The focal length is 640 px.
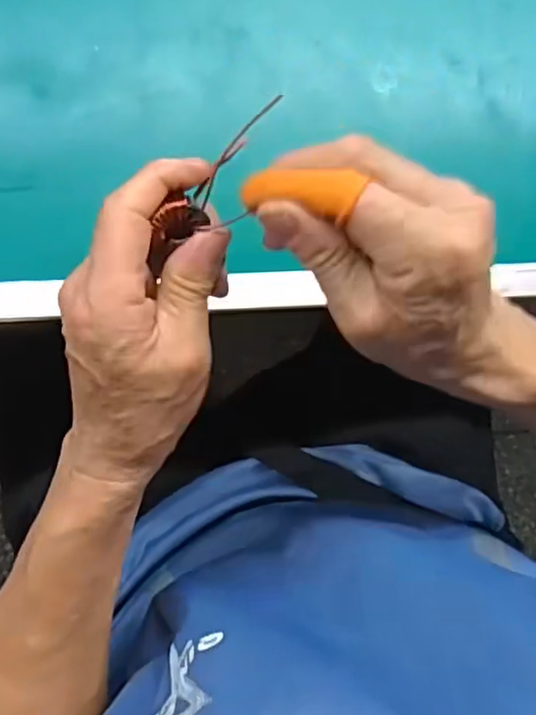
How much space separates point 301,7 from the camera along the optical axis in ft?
1.166

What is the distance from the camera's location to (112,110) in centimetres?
34.1

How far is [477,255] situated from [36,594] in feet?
0.790

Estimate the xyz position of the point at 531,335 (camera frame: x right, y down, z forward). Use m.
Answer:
(0.121, -0.012, 0.300)

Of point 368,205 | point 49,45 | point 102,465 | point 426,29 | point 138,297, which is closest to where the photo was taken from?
point 368,205

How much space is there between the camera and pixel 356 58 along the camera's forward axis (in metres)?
0.364

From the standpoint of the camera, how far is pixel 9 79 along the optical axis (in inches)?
13.04

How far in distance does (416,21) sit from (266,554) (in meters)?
0.318

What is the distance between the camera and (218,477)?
501 mm

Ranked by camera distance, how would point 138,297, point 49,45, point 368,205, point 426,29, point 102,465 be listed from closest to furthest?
point 368,205
point 138,297
point 102,465
point 49,45
point 426,29

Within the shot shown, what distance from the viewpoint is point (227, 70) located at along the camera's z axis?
0.349 metres

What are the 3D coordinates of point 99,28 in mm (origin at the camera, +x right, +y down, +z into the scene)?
(-94, -184, 338)

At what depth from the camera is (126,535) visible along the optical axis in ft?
1.029

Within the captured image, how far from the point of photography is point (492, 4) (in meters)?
0.374

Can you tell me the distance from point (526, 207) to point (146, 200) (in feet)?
0.835

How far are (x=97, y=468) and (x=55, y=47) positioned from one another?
0.229m

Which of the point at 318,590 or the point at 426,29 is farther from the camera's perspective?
the point at 426,29

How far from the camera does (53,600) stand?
0.303m

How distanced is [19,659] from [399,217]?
261 mm

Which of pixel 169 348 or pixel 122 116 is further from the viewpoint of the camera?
pixel 122 116

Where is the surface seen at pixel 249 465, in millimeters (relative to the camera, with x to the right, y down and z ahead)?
(-15, 80, 502)

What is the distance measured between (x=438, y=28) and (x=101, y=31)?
7.79 inches

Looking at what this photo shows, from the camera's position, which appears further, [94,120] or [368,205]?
[94,120]
